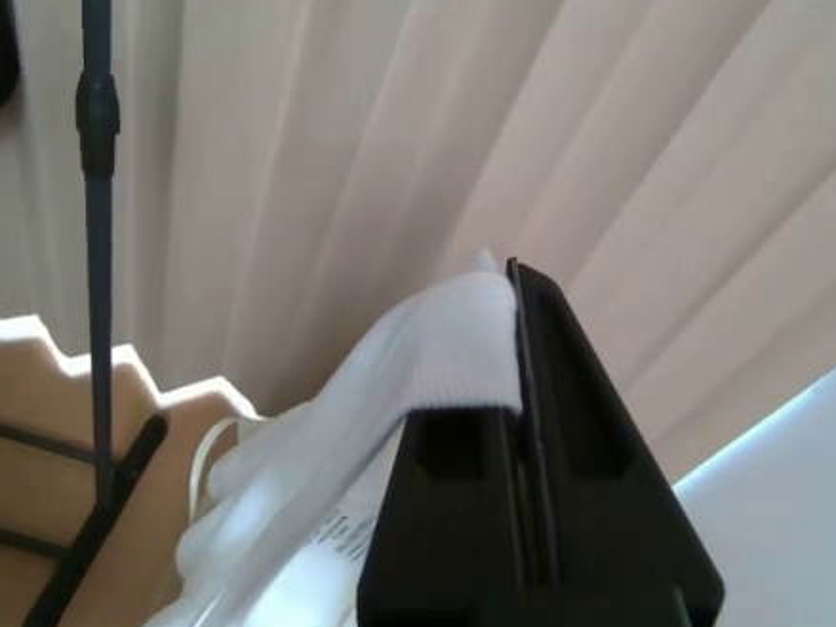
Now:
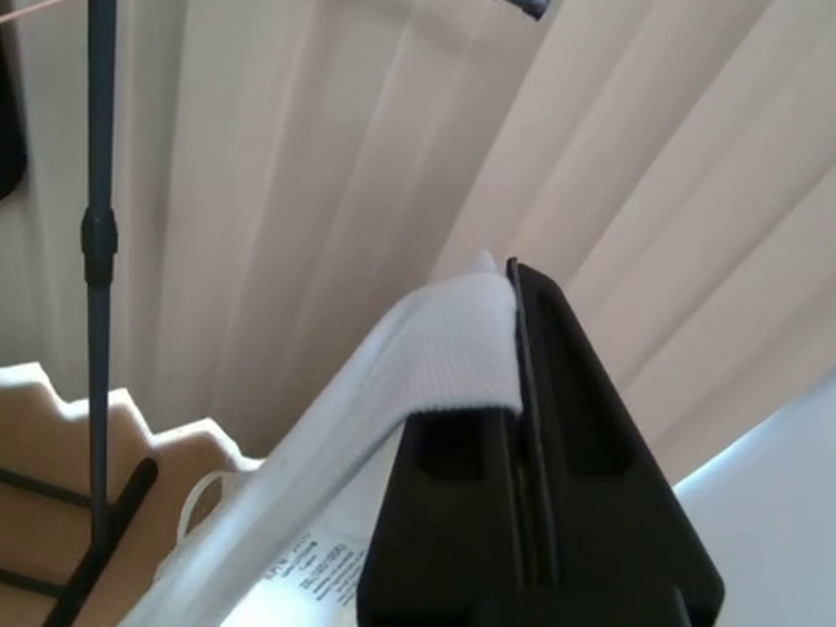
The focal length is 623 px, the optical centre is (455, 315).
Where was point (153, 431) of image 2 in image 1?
[161, 389]
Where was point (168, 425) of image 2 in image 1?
[177, 384]
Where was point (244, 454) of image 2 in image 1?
[259, 413]
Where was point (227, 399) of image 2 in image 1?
[240, 352]
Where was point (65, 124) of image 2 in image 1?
[60, 25]
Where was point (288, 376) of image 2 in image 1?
[307, 321]
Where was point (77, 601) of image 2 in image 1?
[81, 564]
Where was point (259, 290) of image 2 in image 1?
[276, 222]
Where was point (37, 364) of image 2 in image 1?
[35, 317]
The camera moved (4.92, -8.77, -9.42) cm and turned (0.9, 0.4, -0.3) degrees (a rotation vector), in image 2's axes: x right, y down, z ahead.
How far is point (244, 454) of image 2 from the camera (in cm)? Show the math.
Same point in image 1: (259, 413)
Lens distortion: small
Without the rotation = (259, 413) rotated by (-0.9, -0.4, 0.3) degrees = (253, 422)
Disparity in y = 422 - 454 = -32 px
Pixels from centre = 422 - 315 = 107 px
Depth = (focal length * move down - pixels from centre * move ahead) / disparity = (623 * (-8.77) - 107 * (-9.42)) / (-32) = (-5463.71 - (-1007.94)) / (-32) = -4455.77 / (-32) = 139.2 cm
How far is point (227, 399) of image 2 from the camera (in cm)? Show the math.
Same point in image 1: (240, 352)
Lens distortion: small
Without the rotation = (240, 352) rotated by (-0.9, -0.4, 0.3) degrees = (235, 361)
Disparity in y = 361 - 399 = -38 px
Pixels from centre = 361 - 315 = 46 px
Depth = (focal length * move down - pixels from centre * move ahead) / disparity = (623 * (-8.77) - 46 * (-9.42)) / (-38) = (-5463.71 - (-433.32)) / (-38) = -5030.39 / (-38) = 132.4 cm
